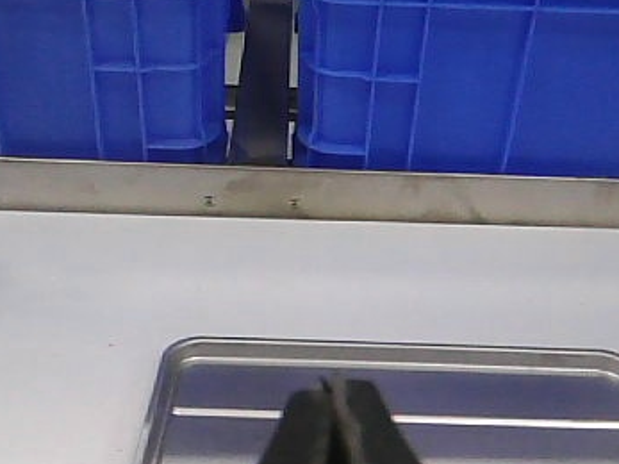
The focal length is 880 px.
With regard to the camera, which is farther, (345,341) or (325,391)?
(345,341)

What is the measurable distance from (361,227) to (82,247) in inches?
7.05

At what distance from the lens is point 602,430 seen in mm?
407

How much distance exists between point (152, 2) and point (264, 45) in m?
0.238

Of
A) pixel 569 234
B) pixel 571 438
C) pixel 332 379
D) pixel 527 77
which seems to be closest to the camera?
pixel 571 438

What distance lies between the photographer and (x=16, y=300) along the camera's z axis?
1.601 feet

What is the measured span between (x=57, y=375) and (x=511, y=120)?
319 mm

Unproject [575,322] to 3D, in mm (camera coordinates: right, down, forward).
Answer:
(149, 50, 493)

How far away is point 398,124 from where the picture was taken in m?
0.569

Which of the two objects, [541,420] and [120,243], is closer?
[541,420]

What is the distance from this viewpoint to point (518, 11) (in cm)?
52.1

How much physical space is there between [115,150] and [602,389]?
1.098 ft

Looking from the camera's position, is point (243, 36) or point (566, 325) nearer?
point (566, 325)

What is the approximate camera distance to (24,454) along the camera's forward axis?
0.382m

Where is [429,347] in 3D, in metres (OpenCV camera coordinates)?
(0.061, 0.059, 0.451)

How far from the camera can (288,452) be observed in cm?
9.4

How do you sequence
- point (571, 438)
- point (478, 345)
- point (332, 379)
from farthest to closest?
point (478, 345) > point (332, 379) > point (571, 438)

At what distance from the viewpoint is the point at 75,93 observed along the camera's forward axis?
1.819 ft

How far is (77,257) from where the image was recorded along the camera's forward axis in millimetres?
532

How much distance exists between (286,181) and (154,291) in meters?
0.128

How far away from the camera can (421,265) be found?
21.32 inches

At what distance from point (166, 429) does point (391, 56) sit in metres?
0.269

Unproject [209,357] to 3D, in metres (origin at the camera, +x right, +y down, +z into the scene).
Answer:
(-0.050, 0.063, 0.442)
